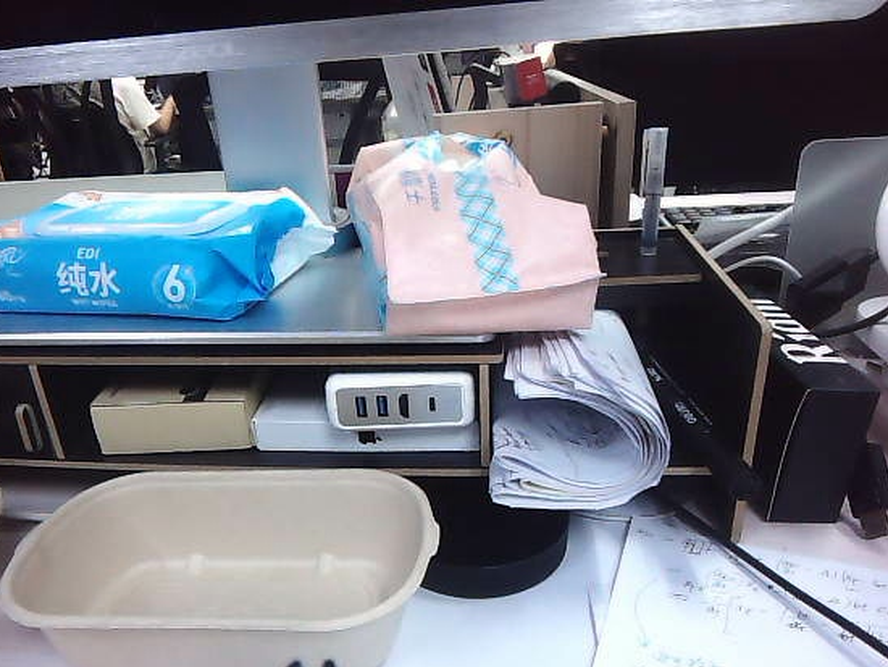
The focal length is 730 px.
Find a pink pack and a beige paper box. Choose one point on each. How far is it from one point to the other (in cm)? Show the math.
Pink pack: pixel (483, 226), depth ≈ 35.0 cm
Beige paper box: pixel (222, 588), depth ≈ 37.6 cm
Difference in the image plane ≈ 22.2 cm
Depth difference = 37.6 - 35.0 = 2.6 cm
Total distance = √(difference in the image plane² + depth difference²) = √(22.2² + 2.6²) = 22.4 cm
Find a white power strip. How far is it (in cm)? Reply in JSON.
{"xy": [399, 398], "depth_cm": 38.0}
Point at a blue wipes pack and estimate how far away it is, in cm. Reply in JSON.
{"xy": [128, 252], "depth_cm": 39.4}
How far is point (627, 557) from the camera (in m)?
0.38
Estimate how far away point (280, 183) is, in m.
0.49
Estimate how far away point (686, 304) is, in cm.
43.7
